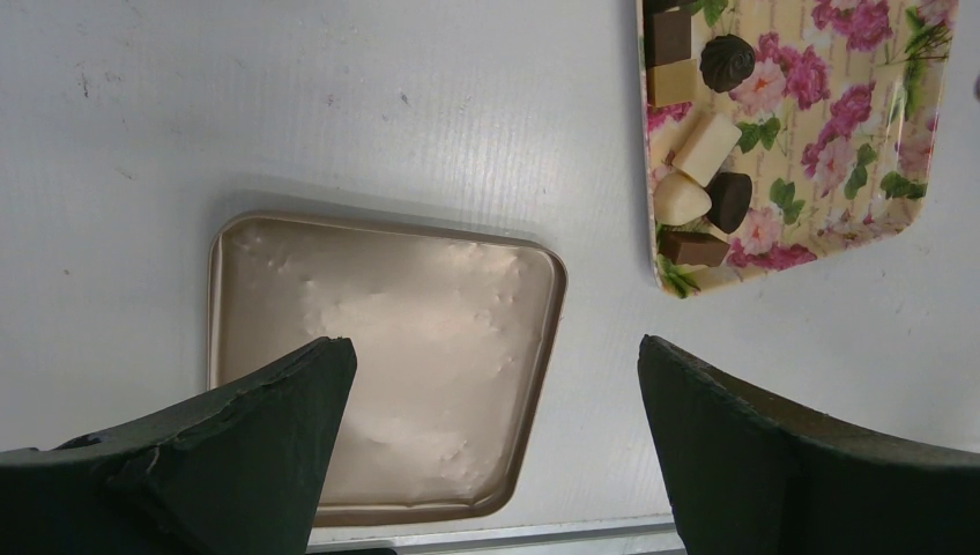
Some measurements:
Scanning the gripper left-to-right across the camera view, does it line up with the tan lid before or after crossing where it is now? before
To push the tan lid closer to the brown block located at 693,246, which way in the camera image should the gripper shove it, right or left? right
